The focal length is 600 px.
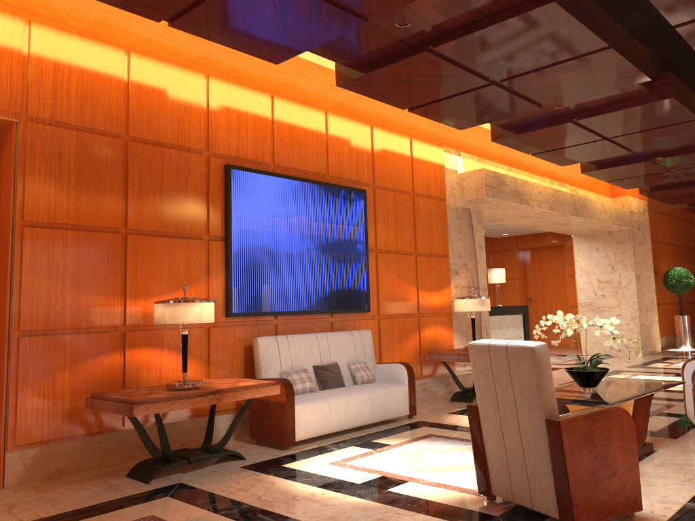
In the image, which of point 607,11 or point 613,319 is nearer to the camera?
point 613,319

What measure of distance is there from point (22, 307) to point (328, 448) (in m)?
2.65

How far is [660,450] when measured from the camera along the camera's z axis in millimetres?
4697

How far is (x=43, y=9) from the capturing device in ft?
15.4

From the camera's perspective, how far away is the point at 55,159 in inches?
182

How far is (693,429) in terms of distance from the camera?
17.7 feet

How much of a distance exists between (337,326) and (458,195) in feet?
10.6

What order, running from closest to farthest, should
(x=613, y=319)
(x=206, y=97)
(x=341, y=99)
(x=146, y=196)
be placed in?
(x=613, y=319)
(x=146, y=196)
(x=206, y=97)
(x=341, y=99)

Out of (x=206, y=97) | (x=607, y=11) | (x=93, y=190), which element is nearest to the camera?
(x=93, y=190)

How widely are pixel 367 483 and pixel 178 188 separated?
2981 mm

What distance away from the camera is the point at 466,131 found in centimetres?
919

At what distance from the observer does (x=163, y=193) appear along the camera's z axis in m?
5.28

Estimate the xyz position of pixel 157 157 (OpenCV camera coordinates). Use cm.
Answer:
(-167, -69, 527)

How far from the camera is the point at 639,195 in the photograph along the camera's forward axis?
543 inches

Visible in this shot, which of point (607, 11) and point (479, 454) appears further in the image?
point (607, 11)

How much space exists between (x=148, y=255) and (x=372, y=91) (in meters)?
2.62

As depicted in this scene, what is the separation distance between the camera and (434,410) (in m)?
6.81

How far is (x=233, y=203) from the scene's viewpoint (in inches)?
226

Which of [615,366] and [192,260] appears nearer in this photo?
[192,260]

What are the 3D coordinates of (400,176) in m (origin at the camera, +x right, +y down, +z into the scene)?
(0.68, -0.78, 7.80)

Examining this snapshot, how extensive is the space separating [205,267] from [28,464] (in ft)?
6.80

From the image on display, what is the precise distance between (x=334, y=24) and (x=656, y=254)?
1368 cm

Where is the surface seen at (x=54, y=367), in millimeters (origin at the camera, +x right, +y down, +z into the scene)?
(-2174, 972, 4464)
